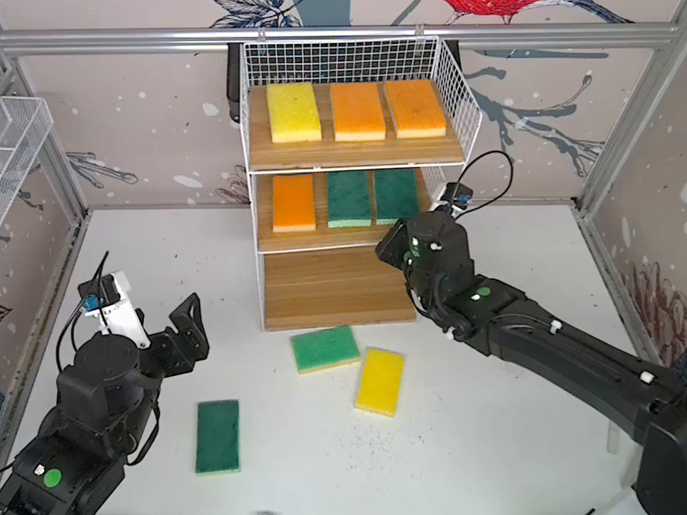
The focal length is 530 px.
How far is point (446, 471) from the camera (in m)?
0.86
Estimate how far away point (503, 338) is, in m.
0.58
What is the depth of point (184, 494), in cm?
86.3
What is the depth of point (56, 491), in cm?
46.5
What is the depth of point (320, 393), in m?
0.95
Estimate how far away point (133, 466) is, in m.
0.57
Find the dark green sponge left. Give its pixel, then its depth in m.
(217, 424), 0.887 m
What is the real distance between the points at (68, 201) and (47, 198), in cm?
6.1
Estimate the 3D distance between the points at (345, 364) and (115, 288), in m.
0.51
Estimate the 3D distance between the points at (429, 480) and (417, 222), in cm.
44.9
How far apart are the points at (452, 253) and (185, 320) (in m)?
0.32
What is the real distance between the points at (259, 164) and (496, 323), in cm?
35.8
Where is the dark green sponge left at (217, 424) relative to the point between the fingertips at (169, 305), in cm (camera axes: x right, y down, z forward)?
3.0, 21.7, 19.4
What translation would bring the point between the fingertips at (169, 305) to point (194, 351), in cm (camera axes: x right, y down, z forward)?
4.7, 4.6, -6.8
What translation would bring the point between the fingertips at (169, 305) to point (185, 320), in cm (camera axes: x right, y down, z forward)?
4.1, 0.8, -8.7
